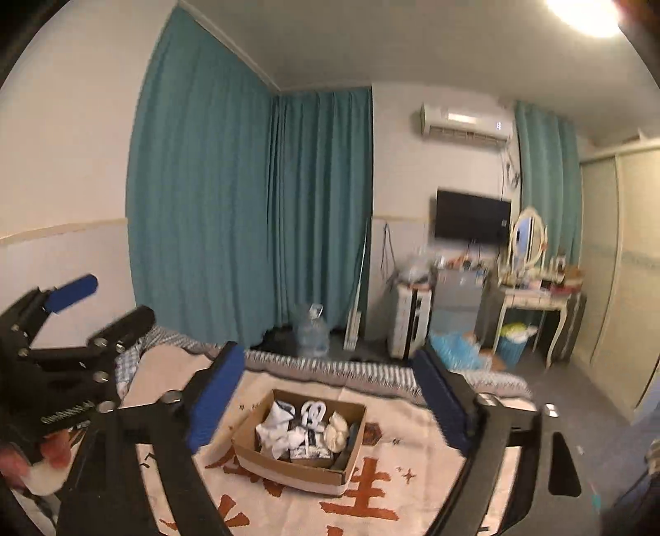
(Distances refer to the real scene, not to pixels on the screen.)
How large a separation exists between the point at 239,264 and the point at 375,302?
4.014ft

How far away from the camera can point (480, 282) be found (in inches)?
66.32

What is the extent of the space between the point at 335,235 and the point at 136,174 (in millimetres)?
1707

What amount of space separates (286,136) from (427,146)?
51.56 inches

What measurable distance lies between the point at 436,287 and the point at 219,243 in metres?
1.55

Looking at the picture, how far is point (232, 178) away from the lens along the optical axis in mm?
1610

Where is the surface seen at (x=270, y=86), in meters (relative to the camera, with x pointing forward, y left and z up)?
(1.911, 0.575, 1.838)

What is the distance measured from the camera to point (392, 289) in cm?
201.7

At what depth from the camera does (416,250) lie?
6.918 ft

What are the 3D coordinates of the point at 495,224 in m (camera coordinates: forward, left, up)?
(1.839, -1.437, 0.452)

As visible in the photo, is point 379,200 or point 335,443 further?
point 379,200

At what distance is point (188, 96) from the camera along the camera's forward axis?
1001 millimetres

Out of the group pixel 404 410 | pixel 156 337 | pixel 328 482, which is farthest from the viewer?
pixel 156 337

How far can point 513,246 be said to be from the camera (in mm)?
1813

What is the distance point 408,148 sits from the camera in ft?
6.42

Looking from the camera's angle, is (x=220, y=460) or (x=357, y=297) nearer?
(x=220, y=460)

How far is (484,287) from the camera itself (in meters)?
1.91

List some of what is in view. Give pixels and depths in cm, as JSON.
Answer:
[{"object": "cream wad", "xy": [336, 426], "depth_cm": 46.0}]
